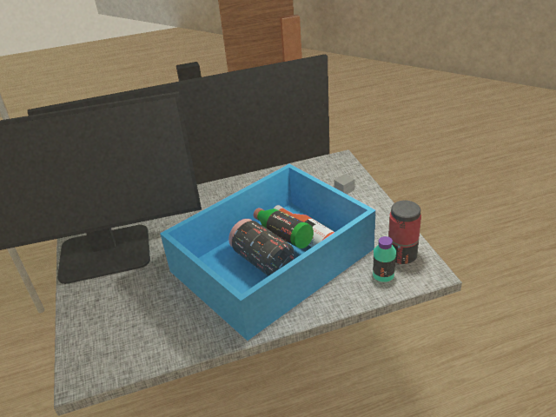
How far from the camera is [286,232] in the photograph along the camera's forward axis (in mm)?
1272

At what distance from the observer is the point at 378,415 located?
1.906 m

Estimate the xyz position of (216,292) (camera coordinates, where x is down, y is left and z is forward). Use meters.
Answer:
(0.175, 0.128, 1.145)

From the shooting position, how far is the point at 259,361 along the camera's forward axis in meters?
2.132

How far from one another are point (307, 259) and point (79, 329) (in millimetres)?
519

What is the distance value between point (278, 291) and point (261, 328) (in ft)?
0.295

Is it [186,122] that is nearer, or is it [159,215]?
[159,215]

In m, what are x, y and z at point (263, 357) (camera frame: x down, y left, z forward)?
(0.586, 0.056, 2.147)

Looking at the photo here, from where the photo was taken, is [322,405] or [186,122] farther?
[322,405]

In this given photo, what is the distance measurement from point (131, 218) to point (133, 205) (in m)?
0.039

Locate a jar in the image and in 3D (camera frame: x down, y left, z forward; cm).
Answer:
(260, 246), at (8.6, 4.0, 124.4)

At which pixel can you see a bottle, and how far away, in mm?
(286, 227), 1275 mm

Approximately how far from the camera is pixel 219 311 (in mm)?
1186

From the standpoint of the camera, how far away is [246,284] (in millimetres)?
1265

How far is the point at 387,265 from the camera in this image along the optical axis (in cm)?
120.9

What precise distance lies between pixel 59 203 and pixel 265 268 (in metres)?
0.502

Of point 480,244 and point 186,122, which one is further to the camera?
point 480,244

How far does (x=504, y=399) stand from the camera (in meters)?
1.915

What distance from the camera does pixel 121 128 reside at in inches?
47.58

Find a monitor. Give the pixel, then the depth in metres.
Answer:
(73, 180), 1.254 metres
